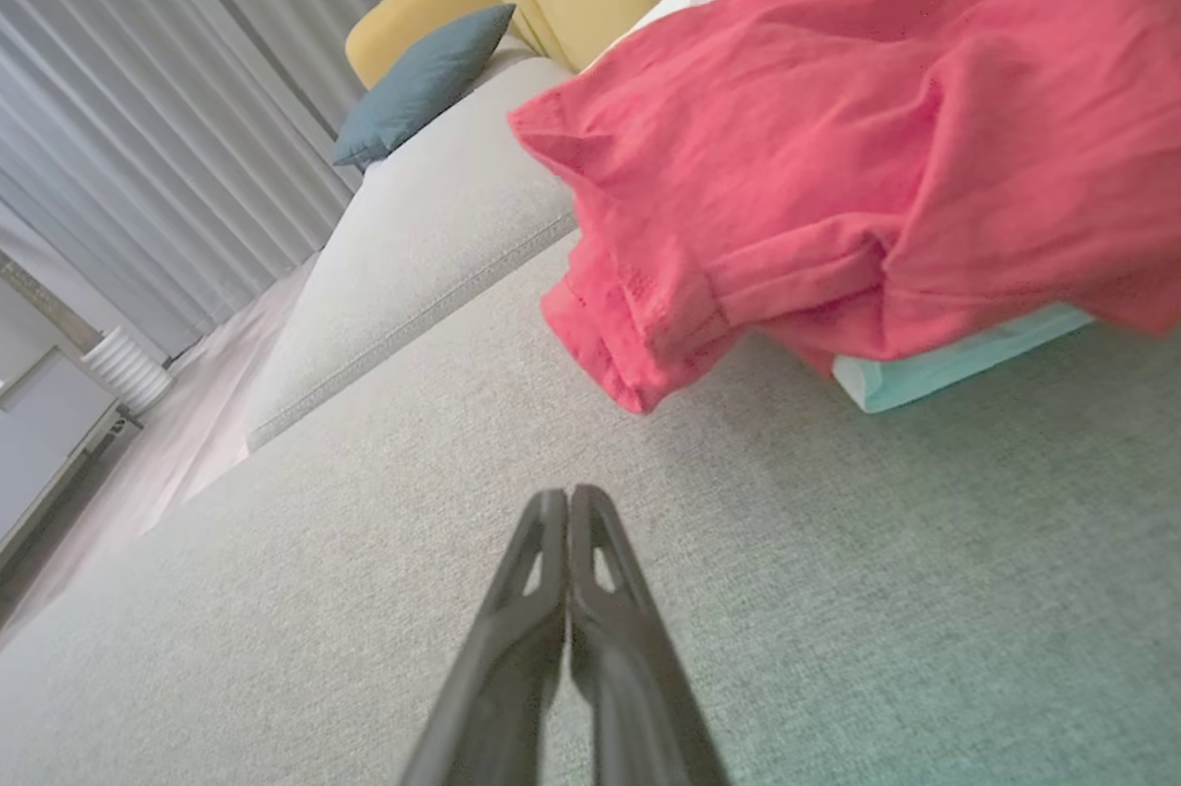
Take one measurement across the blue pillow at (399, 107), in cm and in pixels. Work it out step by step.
Real span ≈ 57.0 cm
Edges: (343, 164), (502, 5)
Span in pixels = √((502 − 343)² + (164 − 5)²) = 225 px
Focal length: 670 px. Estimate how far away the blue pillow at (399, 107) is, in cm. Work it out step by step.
Depth = focal length × real span / span in pixels = 670 × 57.0 / 225 = 169.7 cm
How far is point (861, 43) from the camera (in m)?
0.18
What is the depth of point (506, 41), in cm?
179.1
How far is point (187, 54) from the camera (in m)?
3.21
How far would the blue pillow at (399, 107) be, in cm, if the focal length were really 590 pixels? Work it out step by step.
Depth = focal length × real span / span in pixels = 590 × 57.0 / 225 = 149.5 cm
